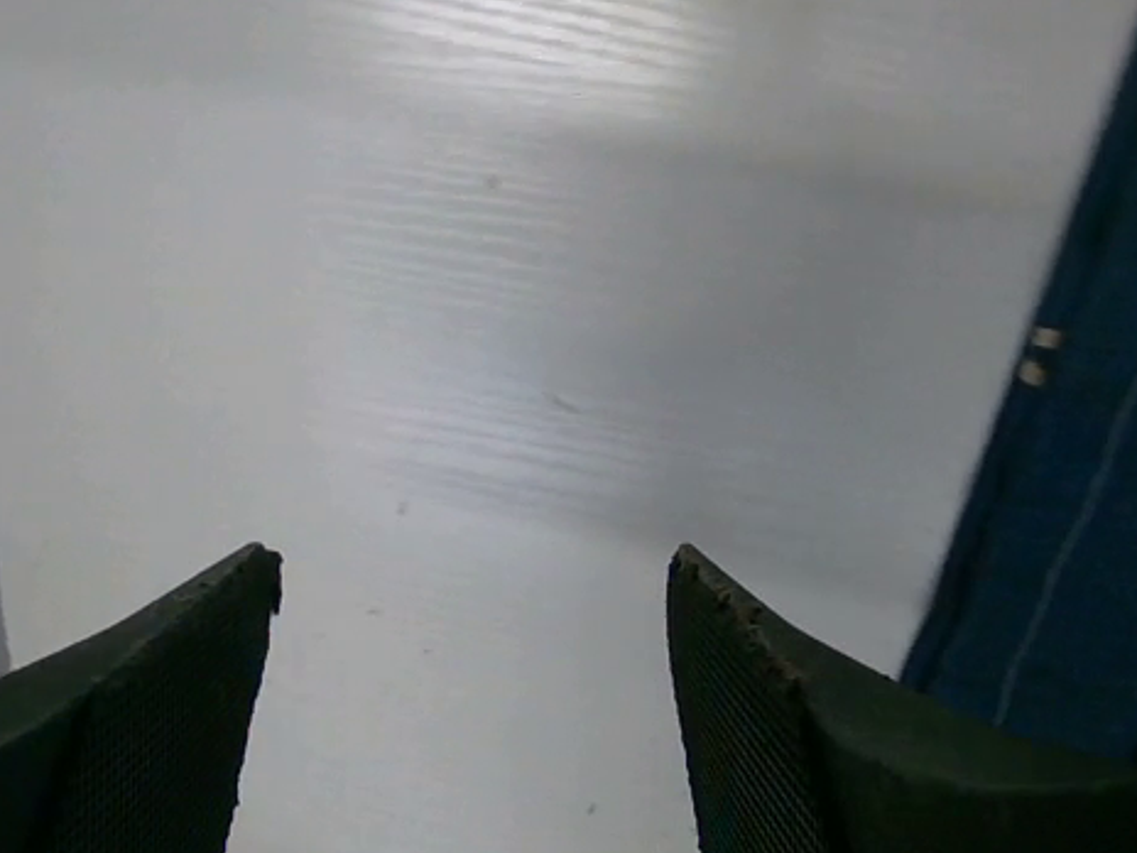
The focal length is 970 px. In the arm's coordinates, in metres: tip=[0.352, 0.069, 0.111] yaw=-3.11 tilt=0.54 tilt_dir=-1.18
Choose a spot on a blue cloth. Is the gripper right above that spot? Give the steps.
Blue cloth: at (1125, 503)
Spot straight below the gripper: (563, 374)
Offset right in the image ≈ 0.131 m
Offset up in the image ≈ -0.020 m
Image right, in the arm's axes = (cos(yaw), sin(yaw)) = (cos(-3.11), sin(-3.11)) = (-1.000, -0.032)
Image up, in the arm's axes = (-sin(yaw), cos(yaw)) = (0.032, -1.000)
Move = offset right * image right + offset up * image up = 0.131 * (-1.000, -0.032) + (-0.020) * (0.032, -1.000) = (-0.132, 0.016) m
Goal = tip + move = (0.352, 0.069) + (-0.132, 0.016) = (0.220, 0.085) m
Distance to move = sqrt((-0.132)^2 + 0.016^2) = 0.133 m
Lined up (within 0.02 m)? 0.133 >= 0.02, so no
